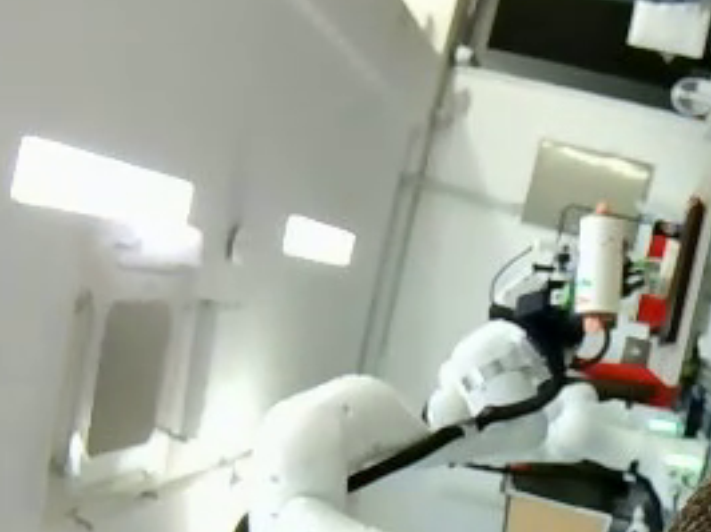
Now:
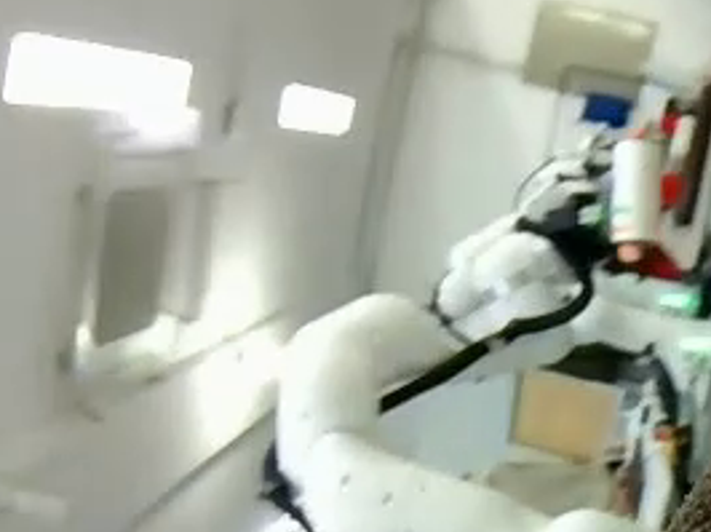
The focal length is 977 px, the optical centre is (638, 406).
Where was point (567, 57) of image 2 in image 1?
[566, 198]
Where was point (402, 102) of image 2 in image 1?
[404, 238]
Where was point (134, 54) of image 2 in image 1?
[139, 169]
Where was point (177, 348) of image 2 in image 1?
[171, 466]
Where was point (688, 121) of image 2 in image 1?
[674, 245]
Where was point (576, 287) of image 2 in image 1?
[548, 375]
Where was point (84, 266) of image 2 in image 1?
[81, 373]
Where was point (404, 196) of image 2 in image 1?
[404, 332]
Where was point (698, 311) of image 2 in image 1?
[684, 432]
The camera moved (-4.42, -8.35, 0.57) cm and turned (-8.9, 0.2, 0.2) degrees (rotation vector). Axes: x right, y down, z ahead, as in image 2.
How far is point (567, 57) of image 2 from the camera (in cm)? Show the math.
In image 1: (566, 198)
Lens distortion: too large to triangulate
Depth ≈ 589.6 cm
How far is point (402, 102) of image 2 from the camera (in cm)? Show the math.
In image 1: (404, 238)
Lens distortion: too large to triangulate
Depth ≈ 580.3 cm
